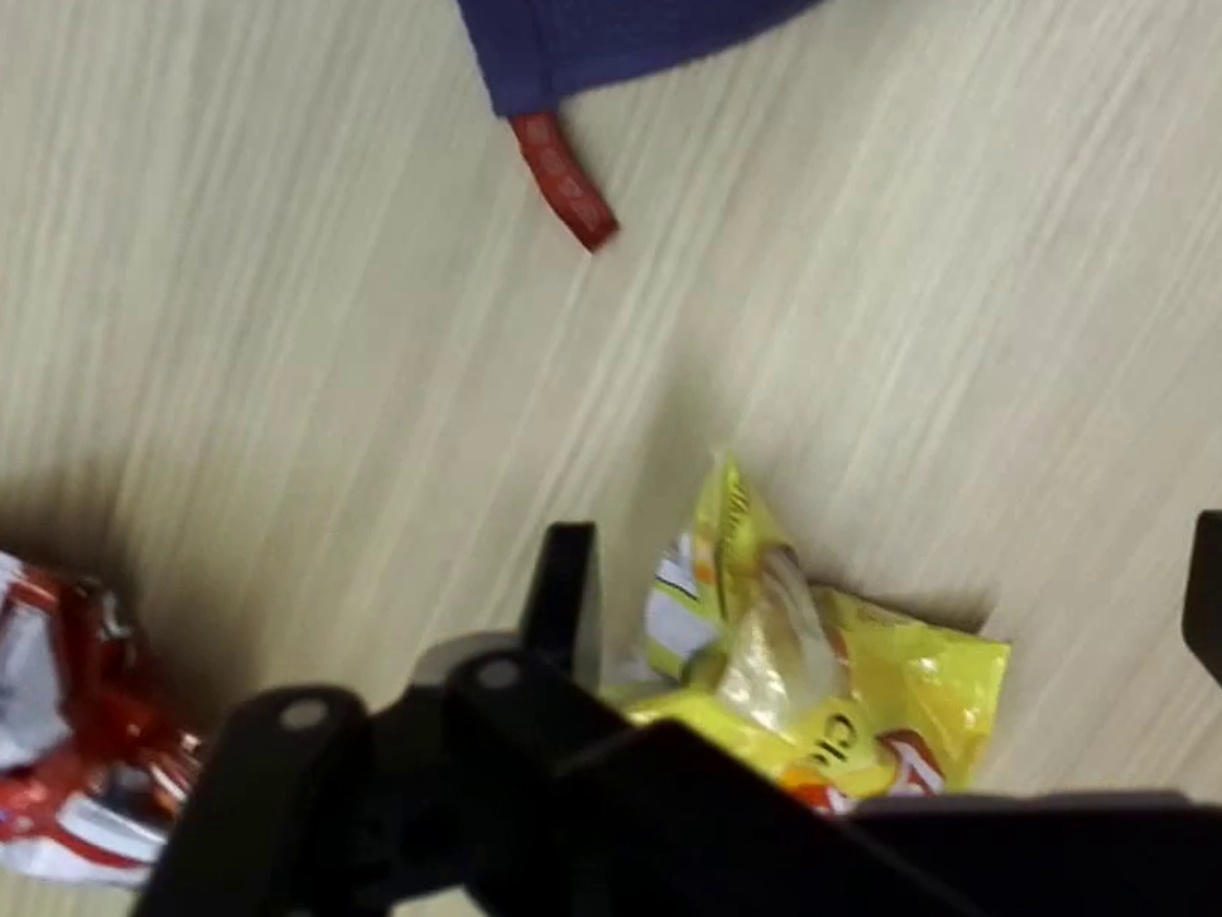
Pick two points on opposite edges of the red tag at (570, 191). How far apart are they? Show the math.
Actual size ≈ 4.0 cm
Edges: (524, 114), (602, 245)
Apparent size = √((602 - 524)² + (245 - 114)²) = 152 px
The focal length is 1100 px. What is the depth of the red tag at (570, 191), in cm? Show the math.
Distance from the camera = focal length × actual size / apparent size = 1100 × 4.0 / 152 = 28.9 cm
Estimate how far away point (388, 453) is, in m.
0.340
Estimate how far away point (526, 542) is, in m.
0.349
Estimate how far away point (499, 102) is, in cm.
29.4
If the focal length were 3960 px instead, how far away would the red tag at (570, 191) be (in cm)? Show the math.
Distance from the camera = focal length × actual size / apparent size = 3960 × 4.0 / 152 = 104.2 cm
